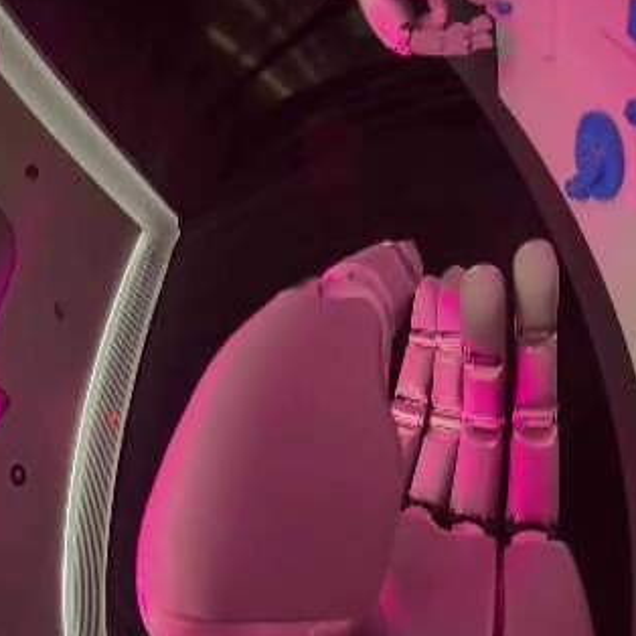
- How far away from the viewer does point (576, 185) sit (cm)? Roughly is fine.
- 17 cm
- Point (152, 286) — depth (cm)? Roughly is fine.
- 140 cm
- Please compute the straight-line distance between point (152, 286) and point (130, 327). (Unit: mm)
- 223 mm
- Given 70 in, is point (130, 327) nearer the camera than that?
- yes
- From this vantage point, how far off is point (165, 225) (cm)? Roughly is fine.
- 156 cm
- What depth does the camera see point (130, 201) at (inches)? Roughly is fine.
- 59 in
